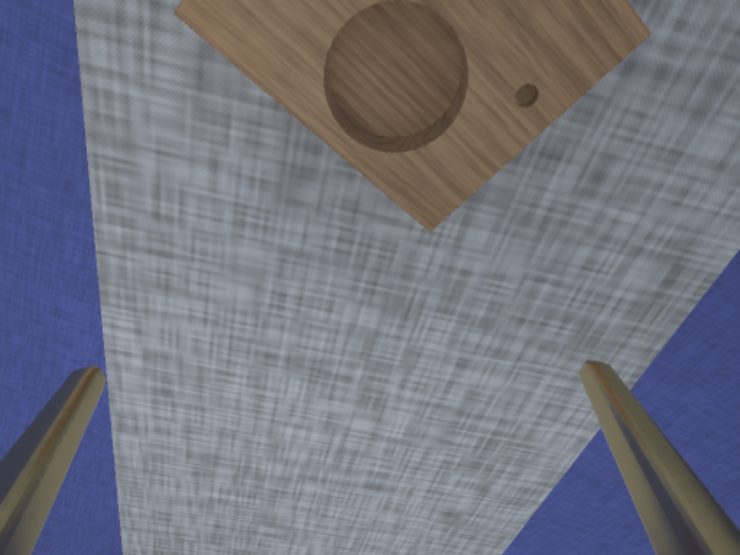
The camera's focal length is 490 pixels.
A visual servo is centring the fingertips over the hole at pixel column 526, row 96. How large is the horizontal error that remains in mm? ~56 mm
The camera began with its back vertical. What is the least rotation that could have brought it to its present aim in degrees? ~56°
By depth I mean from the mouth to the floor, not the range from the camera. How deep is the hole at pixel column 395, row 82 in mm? ~15 mm
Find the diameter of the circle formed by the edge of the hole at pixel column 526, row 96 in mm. ~6 mm
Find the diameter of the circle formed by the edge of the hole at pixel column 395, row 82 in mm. ~40 mm
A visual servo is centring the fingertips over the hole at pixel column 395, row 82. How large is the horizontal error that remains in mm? ~37 mm
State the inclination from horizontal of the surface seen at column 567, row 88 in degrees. ~0°
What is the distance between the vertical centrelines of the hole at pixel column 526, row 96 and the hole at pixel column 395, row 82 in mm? ~37 mm
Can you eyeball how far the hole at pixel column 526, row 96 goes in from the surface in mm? ~4 mm
